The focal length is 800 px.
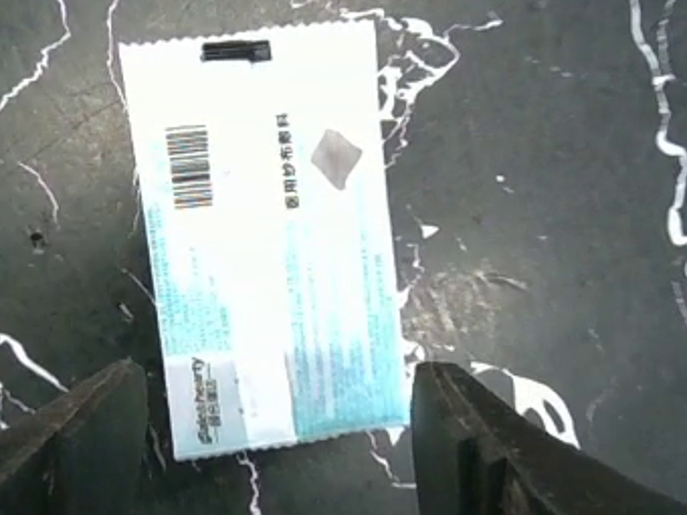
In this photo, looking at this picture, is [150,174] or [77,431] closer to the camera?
[77,431]

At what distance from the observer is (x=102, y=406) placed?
114 mm

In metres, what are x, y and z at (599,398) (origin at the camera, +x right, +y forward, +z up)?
(0.069, 0.214, -0.038)

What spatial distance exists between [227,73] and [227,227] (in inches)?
1.41

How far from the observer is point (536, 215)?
0.671 ft

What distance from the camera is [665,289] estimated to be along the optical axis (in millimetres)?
213

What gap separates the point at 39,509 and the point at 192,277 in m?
0.107

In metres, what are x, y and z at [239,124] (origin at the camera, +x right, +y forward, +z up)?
(-0.025, 0.188, 0.031)

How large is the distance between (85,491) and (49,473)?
16 mm

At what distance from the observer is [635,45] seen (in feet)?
0.666

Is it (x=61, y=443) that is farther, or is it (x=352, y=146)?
(x=352, y=146)

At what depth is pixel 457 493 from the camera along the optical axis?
4.25 inches

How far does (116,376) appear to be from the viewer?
12.9 centimetres

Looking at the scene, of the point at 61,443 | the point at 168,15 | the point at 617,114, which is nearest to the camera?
the point at 61,443

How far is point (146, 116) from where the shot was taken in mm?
185

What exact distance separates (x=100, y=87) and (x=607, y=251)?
133 millimetres

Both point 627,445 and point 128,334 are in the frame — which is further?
point 627,445

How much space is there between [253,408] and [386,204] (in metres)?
0.061

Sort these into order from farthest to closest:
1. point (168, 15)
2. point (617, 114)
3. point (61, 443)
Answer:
point (617, 114) → point (168, 15) → point (61, 443)

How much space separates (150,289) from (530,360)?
99 millimetres

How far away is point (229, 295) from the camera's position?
0.192 meters

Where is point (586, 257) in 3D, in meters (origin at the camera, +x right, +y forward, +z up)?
(0.063, 0.208, 0.000)

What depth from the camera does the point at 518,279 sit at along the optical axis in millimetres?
206
